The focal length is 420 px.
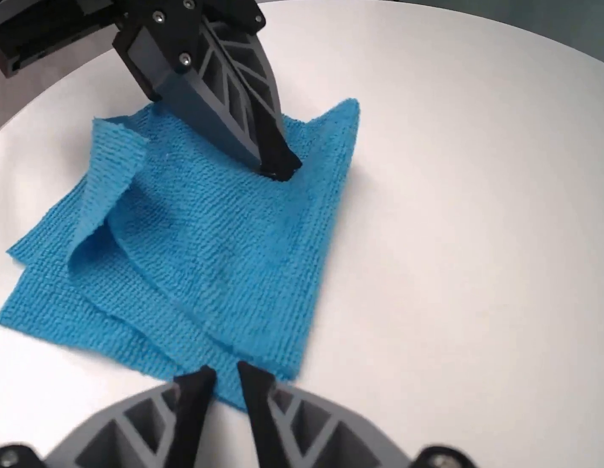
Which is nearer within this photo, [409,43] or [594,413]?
[594,413]

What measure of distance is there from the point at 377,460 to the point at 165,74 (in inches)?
5.97

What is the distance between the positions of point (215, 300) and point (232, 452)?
0.166 feet

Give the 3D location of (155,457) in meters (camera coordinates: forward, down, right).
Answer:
(0.069, 0.041, -0.026)

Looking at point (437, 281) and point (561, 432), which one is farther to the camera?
point (437, 281)

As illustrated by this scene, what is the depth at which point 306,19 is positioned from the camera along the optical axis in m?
0.393

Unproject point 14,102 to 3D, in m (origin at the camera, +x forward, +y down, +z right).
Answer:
(1.548, -0.581, -1.195)

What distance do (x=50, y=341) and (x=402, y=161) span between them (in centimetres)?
19.7

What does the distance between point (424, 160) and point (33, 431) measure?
0.228 metres

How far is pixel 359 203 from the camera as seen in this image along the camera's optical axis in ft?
0.669

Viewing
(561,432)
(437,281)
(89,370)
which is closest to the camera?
(89,370)

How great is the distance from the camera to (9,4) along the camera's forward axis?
0.387ft

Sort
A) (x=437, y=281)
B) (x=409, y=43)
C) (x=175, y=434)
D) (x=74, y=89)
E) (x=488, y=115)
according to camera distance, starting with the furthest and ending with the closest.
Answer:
(x=409, y=43) → (x=488, y=115) → (x=74, y=89) → (x=437, y=281) → (x=175, y=434)

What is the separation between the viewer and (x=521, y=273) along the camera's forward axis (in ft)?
0.631

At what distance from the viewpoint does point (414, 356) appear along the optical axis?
0.147 meters

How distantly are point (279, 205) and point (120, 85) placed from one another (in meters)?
0.144

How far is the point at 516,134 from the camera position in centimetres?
29.8

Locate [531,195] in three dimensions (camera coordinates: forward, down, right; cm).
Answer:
(24.3, -2.2, 13.0)

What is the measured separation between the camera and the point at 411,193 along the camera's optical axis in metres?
0.219

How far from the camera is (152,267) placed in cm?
14.0

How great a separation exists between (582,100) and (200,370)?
1.463 ft

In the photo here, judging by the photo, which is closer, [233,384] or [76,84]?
[233,384]

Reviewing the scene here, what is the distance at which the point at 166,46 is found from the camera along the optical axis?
15.3 centimetres
